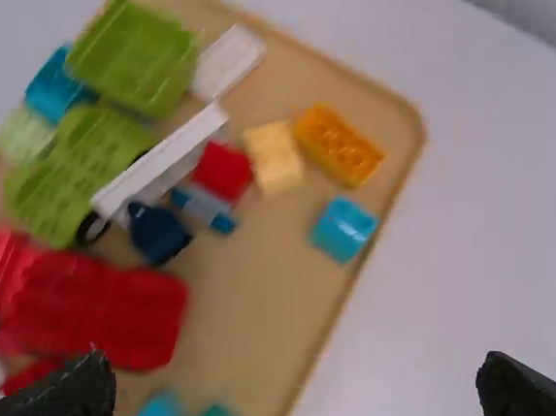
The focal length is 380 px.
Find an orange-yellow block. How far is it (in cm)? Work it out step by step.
Location: (331, 141)
Opposite edges: (302, 116), (369, 175)
Size in pixels = √((369 - 302)² + (175 - 116)²) = 89 px
True size ≈ 6.3 cm
Distance = focal length × true size / size in pixels = 380 × 6.3 / 89 = 26.9 cm
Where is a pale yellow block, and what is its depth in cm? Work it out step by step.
Location: (270, 143)
Opposite edges: (264, 126), (285, 189)
Size in pixels = √((285 - 264)² + (189 - 126)²) = 66 px
True size ≈ 4.6 cm
Distance = focal length × true size / size in pixels = 380 × 4.6 / 66 = 26.5 cm
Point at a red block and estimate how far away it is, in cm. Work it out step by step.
Location: (222, 172)
Opposite edges: (200, 160), (248, 183)
Size in pixels = √((248 - 200)² + (183 - 160)²) = 53 px
True size ≈ 3.5 cm
Distance = focal length × true size / size in pixels = 380 × 3.5 / 53 = 25.1 cm
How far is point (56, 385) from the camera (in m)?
0.074
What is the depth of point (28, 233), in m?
0.242
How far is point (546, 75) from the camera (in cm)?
32.1
